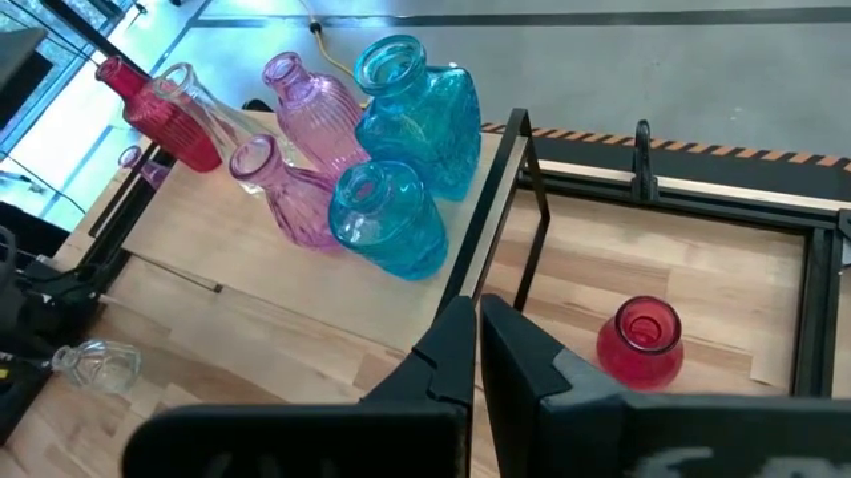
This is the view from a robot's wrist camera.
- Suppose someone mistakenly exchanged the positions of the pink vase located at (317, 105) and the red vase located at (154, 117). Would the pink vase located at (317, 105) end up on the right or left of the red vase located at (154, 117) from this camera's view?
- Left.
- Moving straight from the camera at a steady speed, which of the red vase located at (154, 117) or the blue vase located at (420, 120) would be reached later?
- The red vase.
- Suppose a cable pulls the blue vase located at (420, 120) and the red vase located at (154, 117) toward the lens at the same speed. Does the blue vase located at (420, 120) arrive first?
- Yes.
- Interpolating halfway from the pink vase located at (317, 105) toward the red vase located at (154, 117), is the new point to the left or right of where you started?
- Left.
